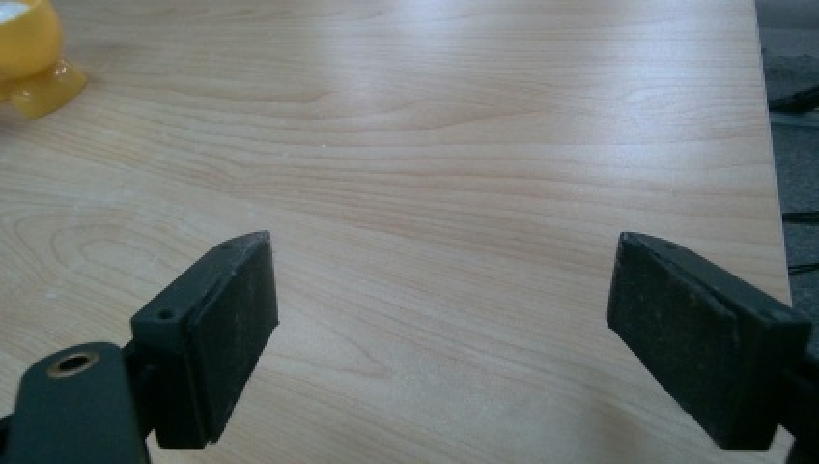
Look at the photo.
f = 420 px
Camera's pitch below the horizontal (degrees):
49°
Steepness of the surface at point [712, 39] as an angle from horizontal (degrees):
0°
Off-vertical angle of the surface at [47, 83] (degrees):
7°
